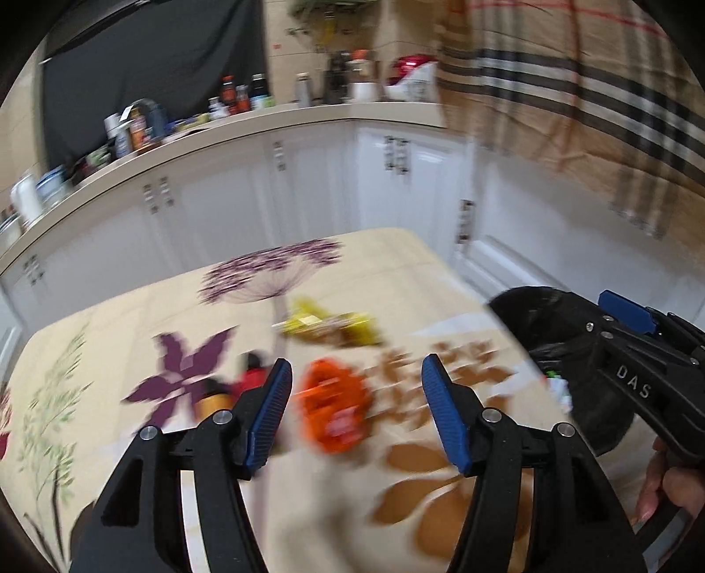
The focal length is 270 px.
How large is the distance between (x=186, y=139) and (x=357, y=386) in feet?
3.12

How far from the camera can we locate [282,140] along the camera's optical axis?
2.740ft

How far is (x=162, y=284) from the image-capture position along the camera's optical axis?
0.948ft

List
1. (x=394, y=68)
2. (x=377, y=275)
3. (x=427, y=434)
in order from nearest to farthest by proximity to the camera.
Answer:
(x=427, y=434) → (x=377, y=275) → (x=394, y=68)

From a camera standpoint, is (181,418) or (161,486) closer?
(161,486)

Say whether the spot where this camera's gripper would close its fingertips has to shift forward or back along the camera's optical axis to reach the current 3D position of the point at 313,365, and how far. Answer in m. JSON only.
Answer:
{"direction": "forward", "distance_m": 0.022}

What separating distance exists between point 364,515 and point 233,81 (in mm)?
1680

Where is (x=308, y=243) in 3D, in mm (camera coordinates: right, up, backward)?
(-60, 66, -329)

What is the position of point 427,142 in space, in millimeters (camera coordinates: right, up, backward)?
(189, 409, -619)

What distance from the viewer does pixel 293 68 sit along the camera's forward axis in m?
1.03

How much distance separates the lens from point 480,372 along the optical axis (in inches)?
6.93

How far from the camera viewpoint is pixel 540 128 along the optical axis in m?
0.28

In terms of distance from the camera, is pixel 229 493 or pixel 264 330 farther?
pixel 264 330

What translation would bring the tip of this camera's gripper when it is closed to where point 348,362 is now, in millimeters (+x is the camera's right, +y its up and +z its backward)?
(-6, -14, -64)

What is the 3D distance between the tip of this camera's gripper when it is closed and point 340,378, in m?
0.02

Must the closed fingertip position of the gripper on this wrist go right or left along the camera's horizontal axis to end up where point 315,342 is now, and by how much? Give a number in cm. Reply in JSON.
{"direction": "left", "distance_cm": 3.2}

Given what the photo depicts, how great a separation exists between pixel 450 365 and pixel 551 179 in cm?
42.1

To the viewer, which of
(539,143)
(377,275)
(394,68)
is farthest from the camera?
(394,68)

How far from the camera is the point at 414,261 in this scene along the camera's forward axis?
11.24 inches

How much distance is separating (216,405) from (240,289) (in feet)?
0.48

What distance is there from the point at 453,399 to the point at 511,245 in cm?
54.0

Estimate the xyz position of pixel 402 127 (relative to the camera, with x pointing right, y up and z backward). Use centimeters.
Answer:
(13.6, 49.5, -67.4)

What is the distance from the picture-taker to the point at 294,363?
0.20 meters

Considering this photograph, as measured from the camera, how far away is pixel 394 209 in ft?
2.93

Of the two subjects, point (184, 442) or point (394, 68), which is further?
point (394, 68)

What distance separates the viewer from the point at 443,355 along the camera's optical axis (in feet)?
0.63

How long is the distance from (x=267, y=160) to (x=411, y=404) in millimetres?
962
